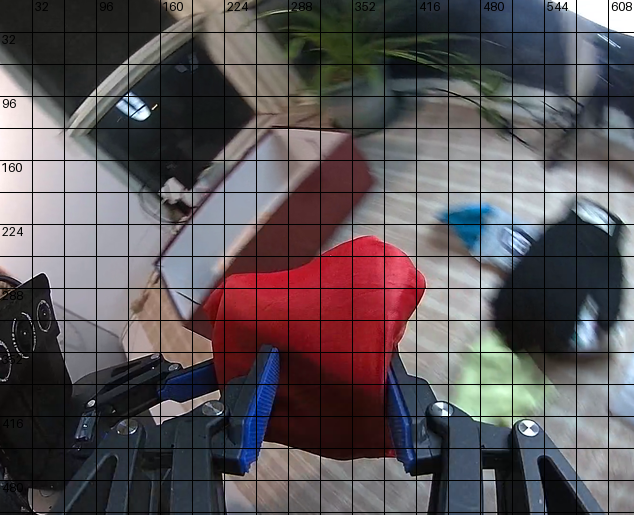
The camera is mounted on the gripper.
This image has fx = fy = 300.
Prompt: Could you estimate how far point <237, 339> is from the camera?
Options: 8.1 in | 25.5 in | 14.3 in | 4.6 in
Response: 4.6 in

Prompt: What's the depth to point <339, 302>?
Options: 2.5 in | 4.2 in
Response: 4.2 in

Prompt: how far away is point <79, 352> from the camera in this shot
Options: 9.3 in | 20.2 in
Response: 20.2 in

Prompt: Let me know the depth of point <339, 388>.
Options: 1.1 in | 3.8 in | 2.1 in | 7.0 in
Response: 3.8 in

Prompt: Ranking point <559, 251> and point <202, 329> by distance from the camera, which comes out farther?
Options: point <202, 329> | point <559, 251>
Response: point <202, 329>

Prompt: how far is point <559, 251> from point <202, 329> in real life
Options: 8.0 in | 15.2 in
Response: 15.2 in

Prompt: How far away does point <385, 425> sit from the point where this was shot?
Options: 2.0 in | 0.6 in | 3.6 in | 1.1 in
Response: 3.6 in

